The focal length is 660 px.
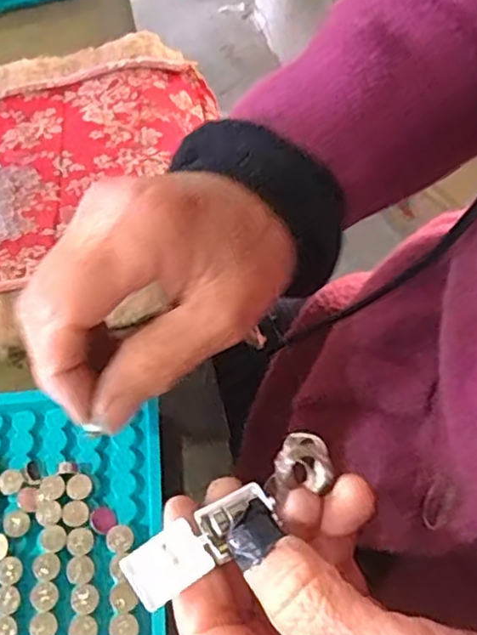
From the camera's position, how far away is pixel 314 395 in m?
0.42

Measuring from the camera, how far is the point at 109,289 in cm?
22.1

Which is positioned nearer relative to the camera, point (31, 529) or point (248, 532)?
point (248, 532)

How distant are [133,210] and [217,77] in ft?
4.70

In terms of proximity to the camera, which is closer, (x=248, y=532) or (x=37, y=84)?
(x=248, y=532)

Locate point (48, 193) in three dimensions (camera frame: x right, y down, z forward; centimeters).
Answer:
(-11.5, -7.3, 38.5)

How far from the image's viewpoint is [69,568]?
25.1 centimetres

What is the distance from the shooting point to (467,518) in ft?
0.97

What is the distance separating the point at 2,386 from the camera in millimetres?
319

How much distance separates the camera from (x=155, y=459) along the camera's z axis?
0.28 m

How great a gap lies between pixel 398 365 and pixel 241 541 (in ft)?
0.72

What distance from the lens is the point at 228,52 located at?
1634 millimetres

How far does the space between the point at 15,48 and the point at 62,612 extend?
0.41 m

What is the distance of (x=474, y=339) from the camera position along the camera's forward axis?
31.4 centimetres

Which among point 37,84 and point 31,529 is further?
point 37,84

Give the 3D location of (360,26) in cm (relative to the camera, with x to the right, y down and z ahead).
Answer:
(5.0, -12.7, 31.4)

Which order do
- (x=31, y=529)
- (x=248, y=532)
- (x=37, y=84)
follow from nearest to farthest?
(x=248, y=532)
(x=31, y=529)
(x=37, y=84)

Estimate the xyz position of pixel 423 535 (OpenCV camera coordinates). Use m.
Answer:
(0.083, 0.104, 0.324)

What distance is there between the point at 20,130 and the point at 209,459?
10.07 inches

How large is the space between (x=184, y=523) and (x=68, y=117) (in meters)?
0.30

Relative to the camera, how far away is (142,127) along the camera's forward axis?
0.41m

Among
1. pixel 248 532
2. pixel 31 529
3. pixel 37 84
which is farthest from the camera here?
pixel 37 84

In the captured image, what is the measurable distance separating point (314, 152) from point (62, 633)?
212 millimetres
